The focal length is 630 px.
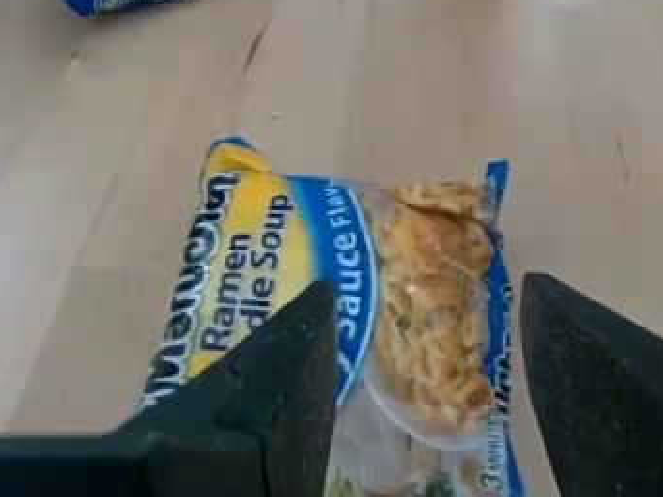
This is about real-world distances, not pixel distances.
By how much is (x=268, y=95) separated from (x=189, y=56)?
49 mm

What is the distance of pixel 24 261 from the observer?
244 millimetres

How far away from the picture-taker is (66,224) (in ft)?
0.827

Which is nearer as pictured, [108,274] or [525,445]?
[525,445]

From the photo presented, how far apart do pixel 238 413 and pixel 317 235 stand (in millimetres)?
134

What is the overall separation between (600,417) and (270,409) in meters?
0.041

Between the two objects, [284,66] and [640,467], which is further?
[284,66]

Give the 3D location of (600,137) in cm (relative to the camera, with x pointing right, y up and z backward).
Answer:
(11.1, 4.6, -25.2)

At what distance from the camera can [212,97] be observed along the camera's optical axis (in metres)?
0.283

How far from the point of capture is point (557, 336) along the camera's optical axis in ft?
0.288

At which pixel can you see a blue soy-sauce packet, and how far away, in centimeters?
(384, 299), 18.6 centimeters

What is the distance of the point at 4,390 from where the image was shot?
217 mm

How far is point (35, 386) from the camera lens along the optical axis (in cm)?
21.7

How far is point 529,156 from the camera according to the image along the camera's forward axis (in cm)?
25.0

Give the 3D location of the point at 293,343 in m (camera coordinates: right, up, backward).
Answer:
(-0.005, -0.012, -0.081)

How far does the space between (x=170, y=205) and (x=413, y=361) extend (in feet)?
0.408

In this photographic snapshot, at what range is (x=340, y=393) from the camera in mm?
175

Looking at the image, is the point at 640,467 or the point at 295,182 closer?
the point at 640,467
